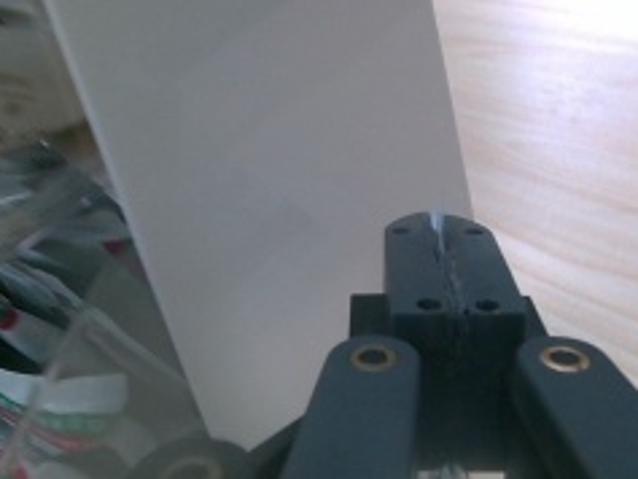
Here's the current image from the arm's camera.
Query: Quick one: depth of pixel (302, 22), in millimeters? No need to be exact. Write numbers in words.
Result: One hundred thirty-one millimetres
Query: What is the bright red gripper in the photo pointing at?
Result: The gripper is dark grey, not red; it points at a pale flat surface.
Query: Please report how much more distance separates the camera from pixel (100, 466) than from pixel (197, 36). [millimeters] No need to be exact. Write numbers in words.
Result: Forty millimetres
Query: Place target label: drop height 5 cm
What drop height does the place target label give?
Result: The label gives a drop height of 5 cm.
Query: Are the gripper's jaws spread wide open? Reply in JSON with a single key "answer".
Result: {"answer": "no"}
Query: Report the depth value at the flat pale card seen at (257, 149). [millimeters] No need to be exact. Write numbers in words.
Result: One hundred thirty-five millimetres
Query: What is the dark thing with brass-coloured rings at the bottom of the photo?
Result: A robot gripper
